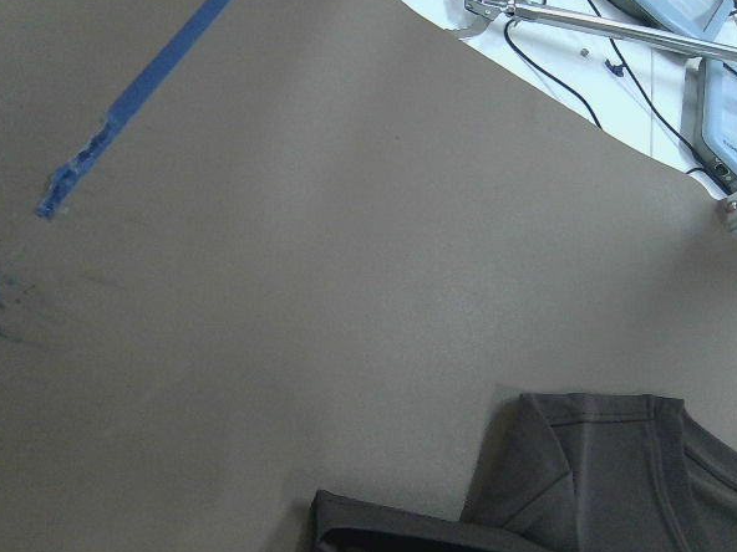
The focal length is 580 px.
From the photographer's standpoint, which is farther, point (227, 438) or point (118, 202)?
point (118, 202)

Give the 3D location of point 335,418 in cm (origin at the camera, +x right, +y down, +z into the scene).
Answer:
(-1.4, 5.8, 23.6)

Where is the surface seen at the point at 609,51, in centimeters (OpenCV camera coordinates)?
(29.1, -27.2, 70.5)

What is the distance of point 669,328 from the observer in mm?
348

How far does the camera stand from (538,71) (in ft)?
2.04

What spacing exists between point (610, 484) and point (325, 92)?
0.25 meters

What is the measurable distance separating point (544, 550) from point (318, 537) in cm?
10.3

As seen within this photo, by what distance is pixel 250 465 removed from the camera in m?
0.21

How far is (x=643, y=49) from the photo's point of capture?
2.454 feet

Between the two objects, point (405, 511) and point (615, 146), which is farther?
point (615, 146)

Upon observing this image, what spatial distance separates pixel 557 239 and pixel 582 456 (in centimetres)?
12.8

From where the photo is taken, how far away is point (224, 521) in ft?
0.66

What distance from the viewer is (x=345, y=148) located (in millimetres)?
307

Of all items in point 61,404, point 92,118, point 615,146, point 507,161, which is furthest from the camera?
point 615,146

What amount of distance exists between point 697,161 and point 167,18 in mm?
611

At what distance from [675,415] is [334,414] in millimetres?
200

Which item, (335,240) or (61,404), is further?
(335,240)

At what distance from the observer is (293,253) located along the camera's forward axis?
0.26m

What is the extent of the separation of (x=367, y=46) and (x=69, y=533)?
0.967 feet

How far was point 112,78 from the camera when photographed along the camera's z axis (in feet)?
0.87

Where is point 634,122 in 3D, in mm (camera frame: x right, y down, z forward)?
(299, -173, 655)

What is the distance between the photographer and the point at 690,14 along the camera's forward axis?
0.79 meters

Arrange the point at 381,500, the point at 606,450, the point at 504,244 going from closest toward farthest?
the point at 381,500 → the point at 606,450 → the point at 504,244
